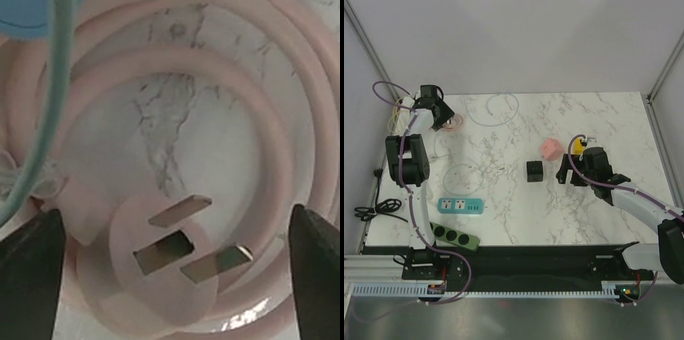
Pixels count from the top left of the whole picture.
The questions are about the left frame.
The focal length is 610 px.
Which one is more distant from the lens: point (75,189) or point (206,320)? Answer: point (206,320)
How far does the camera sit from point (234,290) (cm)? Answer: 19.6
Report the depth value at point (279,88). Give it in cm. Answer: 18.3
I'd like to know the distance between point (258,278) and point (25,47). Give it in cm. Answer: 10.3
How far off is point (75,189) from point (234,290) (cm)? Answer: 6.4
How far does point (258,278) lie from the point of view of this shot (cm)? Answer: 19.8
